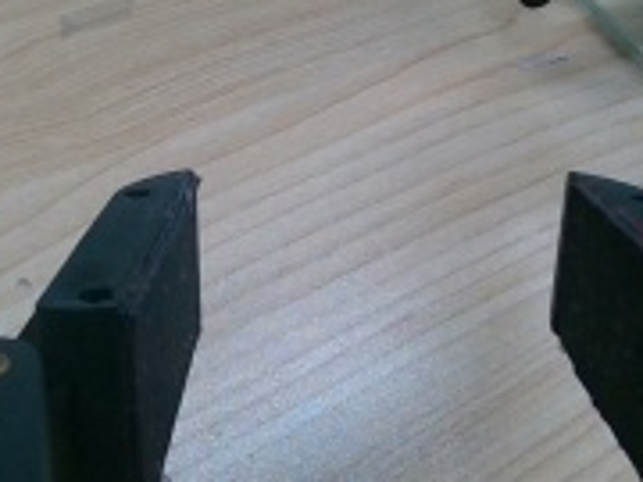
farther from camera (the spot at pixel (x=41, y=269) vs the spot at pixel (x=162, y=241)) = The spot at pixel (x=41, y=269).
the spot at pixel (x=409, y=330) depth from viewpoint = 154 millimeters.
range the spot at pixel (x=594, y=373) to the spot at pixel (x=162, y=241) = 53 millimeters.
